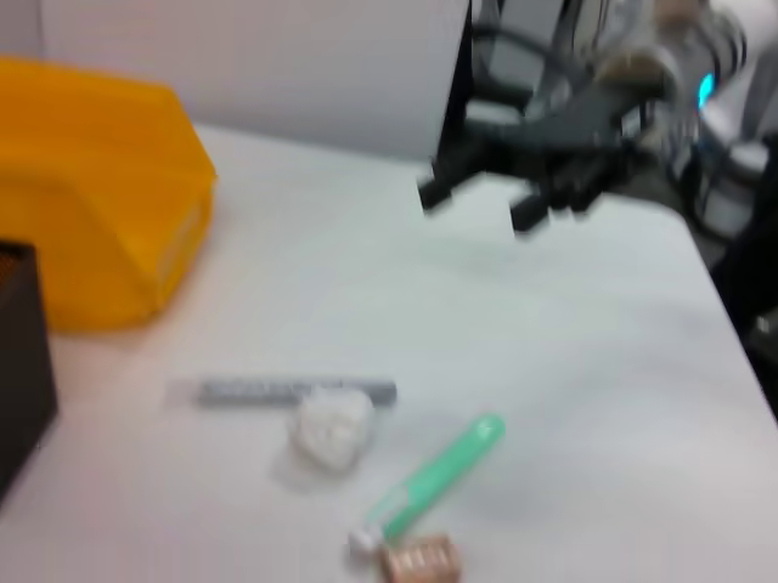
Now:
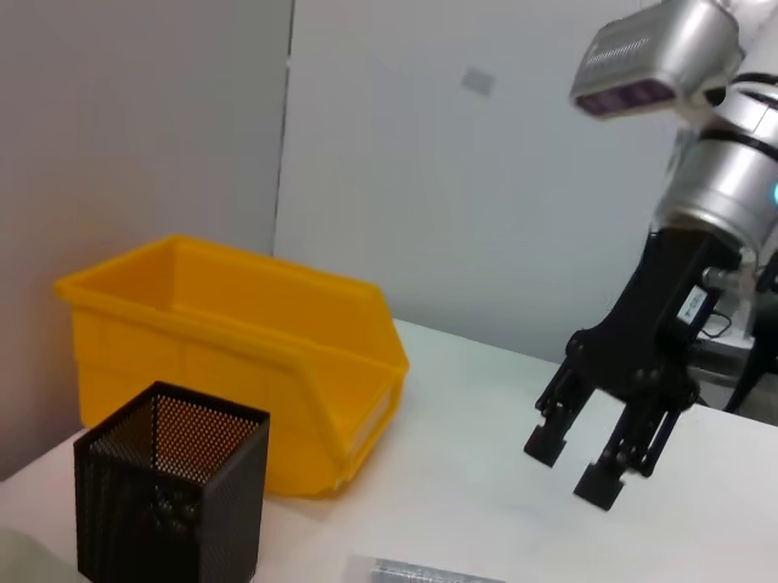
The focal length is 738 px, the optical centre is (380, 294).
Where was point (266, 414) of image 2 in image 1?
[29, 248]
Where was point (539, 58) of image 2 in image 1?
out of view
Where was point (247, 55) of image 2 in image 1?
out of view
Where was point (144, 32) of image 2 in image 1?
out of view
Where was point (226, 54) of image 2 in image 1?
out of view
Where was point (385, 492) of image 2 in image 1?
[205, 312]
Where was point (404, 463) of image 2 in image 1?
[223, 279]
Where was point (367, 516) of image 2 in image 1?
[186, 340]
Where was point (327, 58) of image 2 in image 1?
out of view
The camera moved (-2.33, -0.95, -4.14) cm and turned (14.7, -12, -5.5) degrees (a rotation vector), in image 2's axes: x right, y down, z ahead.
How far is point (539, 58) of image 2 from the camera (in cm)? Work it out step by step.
Same point in image 1: out of view, so can't triangulate
Depth ≈ 73.3 cm
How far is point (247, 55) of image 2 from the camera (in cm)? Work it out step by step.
Same point in image 1: out of view, so can't triangulate
Depth ≈ 71.0 cm
